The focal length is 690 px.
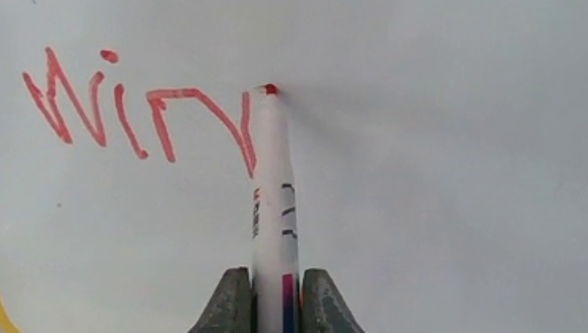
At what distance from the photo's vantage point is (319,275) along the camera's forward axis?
0.434 feet

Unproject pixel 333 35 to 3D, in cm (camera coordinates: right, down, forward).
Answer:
(1.0, -3.4, 18.0)

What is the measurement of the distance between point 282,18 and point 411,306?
115 millimetres

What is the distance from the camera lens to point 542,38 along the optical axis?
0.550ft

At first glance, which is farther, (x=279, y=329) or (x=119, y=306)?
(x=119, y=306)

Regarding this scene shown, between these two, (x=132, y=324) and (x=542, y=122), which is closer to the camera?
(x=542, y=122)

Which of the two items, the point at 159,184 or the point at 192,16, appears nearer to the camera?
the point at 192,16

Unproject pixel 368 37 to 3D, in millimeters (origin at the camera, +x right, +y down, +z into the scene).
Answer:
(19, -33, 178)

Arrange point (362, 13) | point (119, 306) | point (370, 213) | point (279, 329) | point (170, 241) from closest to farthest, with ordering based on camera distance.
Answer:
point (279, 329)
point (362, 13)
point (370, 213)
point (170, 241)
point (119, 306)

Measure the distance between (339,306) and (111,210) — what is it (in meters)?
0.15

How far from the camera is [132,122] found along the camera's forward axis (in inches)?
8.50

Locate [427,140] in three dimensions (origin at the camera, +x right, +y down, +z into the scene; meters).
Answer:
(0.038, -0.007, 0.194)

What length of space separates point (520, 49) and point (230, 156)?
92 mm

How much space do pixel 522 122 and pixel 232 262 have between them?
4.59 inches

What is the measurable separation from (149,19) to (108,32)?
0.01 metres

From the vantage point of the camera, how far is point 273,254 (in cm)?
14.3

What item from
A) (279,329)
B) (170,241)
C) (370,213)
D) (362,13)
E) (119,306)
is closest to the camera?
(279,329)

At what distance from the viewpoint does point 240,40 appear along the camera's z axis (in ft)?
0.62

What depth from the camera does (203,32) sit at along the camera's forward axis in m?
0.19

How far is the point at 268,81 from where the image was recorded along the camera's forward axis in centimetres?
19.5

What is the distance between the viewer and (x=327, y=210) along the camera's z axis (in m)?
0.22

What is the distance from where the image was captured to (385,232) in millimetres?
220

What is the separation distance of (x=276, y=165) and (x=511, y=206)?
0.08 meters
